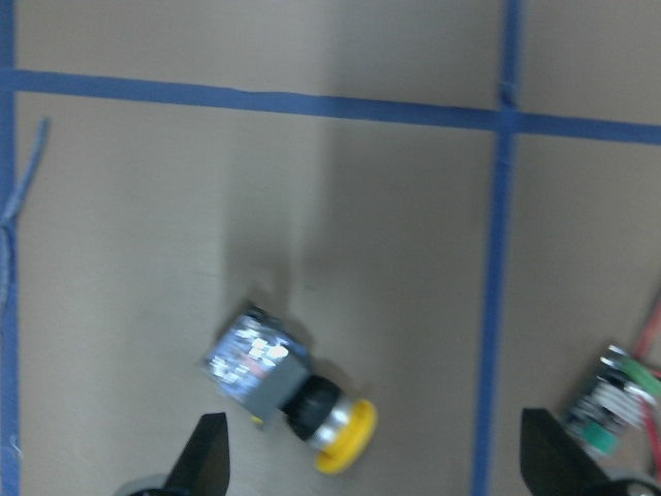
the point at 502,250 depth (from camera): 23 cm
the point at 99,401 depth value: 22 cm
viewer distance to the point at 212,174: 22 cm
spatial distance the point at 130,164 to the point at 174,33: 6 cm
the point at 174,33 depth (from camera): 21 cm
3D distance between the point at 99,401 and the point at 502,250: 20 cm
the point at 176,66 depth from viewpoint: 21 cm
